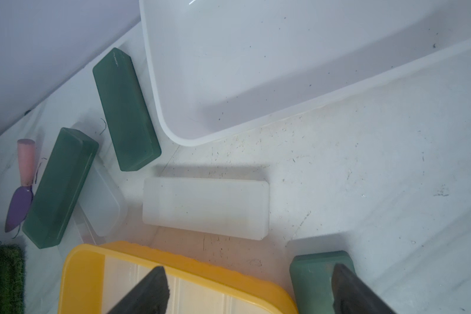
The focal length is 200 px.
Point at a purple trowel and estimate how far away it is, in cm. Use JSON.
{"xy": [21, 201], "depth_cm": 45.9}
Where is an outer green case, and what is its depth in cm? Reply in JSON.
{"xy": [129, 121], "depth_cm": 32.8}
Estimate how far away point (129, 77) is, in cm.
33.9
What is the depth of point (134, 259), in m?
0.247
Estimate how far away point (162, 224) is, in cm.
29.4
